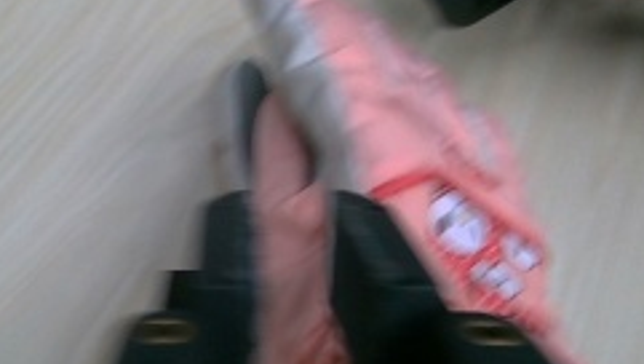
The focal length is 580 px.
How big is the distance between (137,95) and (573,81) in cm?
22.7

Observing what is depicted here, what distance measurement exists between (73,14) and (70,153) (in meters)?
0.07

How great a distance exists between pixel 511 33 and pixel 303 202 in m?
0.21

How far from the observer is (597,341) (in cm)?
25.9

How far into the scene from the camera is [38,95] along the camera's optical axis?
235 millimetres

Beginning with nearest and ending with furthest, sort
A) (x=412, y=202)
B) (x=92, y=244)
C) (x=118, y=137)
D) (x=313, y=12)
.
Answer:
(x=412, y=202), (x=313, y=12), (x=92, y=244), (x=118, y=137)

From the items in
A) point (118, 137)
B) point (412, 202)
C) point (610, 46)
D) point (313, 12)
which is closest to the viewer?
point (412, 202)

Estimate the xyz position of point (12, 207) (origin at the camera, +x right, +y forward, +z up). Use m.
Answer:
(-0.120, 0.210, -0.010)

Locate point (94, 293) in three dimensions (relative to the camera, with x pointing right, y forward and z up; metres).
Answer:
(-0.085, 0.205, -0.041)

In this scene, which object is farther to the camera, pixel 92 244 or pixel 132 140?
pixel 132 140

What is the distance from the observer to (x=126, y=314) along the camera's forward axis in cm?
20.5

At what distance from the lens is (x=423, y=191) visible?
0.17 metres

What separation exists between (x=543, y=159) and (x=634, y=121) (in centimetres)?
6.5

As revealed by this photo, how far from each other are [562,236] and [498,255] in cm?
11.7

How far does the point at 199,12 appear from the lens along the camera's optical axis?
28.2 centimetres

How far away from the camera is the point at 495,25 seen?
333mm

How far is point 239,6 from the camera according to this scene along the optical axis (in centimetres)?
29.1

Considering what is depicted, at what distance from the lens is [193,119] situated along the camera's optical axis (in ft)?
0.83

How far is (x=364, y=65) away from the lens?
18.5 centimetres

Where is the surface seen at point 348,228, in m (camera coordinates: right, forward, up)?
(0.004, 0.097, -0.008)

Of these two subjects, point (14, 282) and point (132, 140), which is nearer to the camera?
point (14, 282)

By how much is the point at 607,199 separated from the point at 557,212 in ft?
0.10

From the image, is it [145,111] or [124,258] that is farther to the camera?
[145,111]
